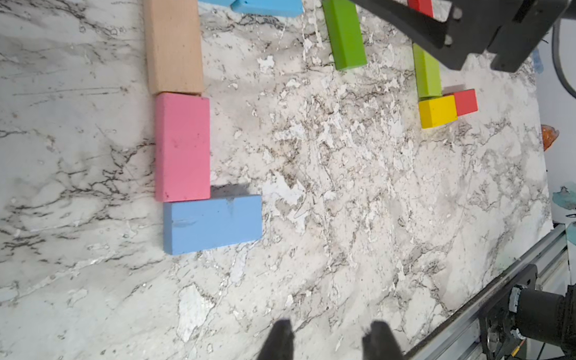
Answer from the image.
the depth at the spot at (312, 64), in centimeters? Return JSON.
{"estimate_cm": 29.6}
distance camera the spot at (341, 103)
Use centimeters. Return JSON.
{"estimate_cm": 31.6}
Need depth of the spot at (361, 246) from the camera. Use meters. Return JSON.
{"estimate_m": 0.331}
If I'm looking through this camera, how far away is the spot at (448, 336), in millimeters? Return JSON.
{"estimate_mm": 407}
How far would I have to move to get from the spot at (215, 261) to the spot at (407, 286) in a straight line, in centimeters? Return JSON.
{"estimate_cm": 22.0}
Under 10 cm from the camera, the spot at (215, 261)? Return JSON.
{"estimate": false}
